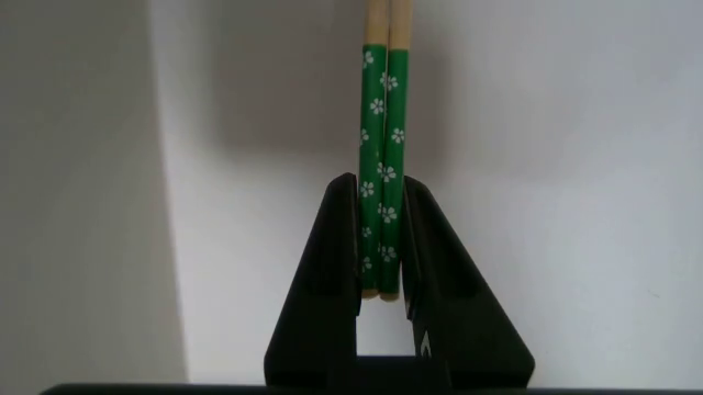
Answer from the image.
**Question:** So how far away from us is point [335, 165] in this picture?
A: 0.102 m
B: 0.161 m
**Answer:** B

